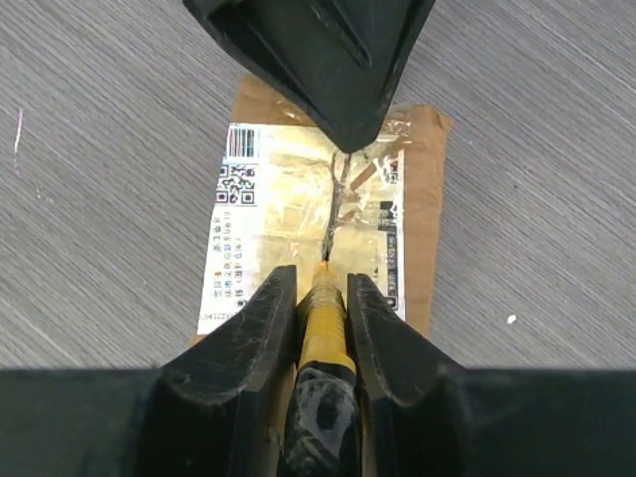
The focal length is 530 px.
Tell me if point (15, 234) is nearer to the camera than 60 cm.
Yep.
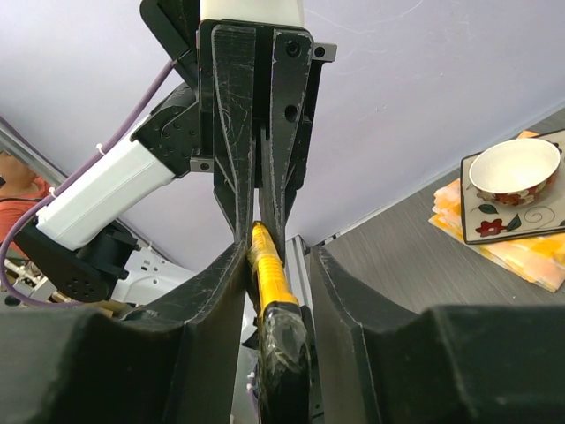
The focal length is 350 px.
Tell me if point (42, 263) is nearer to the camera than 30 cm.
Nope.
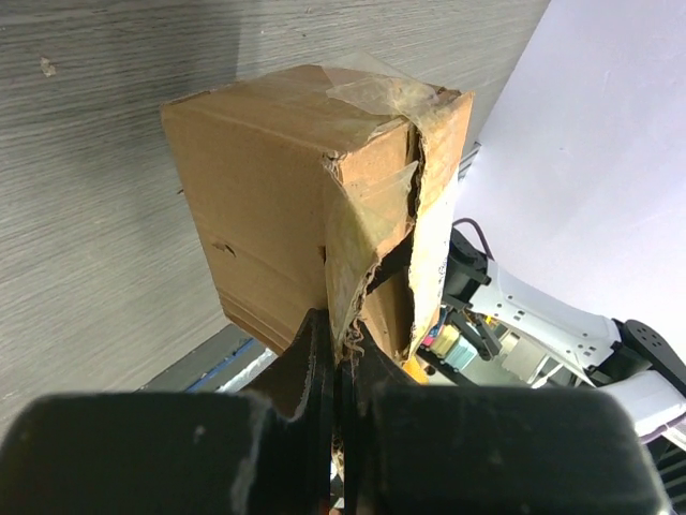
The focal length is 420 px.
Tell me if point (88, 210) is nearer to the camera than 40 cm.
Yep.
